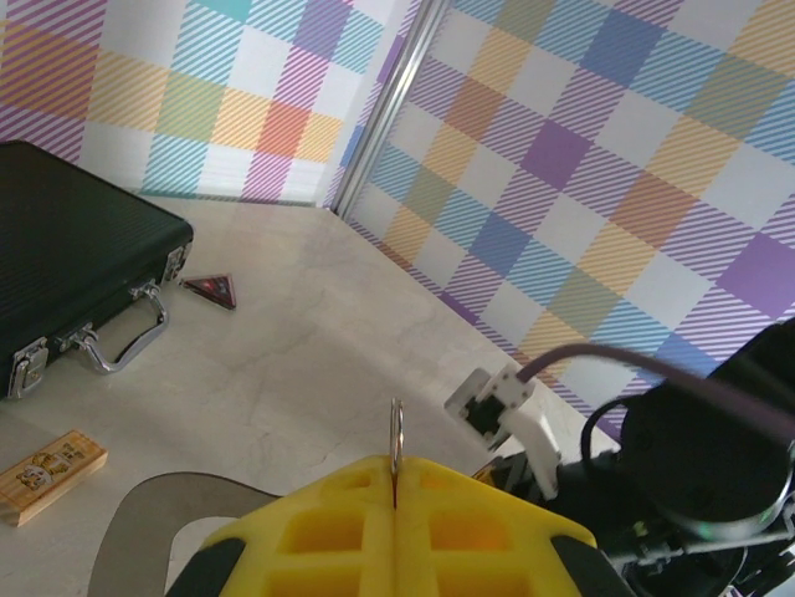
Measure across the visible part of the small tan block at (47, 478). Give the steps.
Physical size ≈ 3.2 cm
Opposite edges: (30, 455), (61, 496)
Size in the image = √((61 - 30)² + (496 - 455)²) = 51 px
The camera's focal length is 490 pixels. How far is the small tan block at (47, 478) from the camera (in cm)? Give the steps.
Depth = focal length × physical size / size in the image = 490 × 3.2 / 51 = 30.7 cm
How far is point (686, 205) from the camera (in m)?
0.705
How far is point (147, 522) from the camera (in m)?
0.307
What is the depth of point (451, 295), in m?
0.938
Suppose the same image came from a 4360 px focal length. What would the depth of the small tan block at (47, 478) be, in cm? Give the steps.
Depth = focal length × physical size / size in the image = 4360 × 3.2 / 51 = 273.6 cm
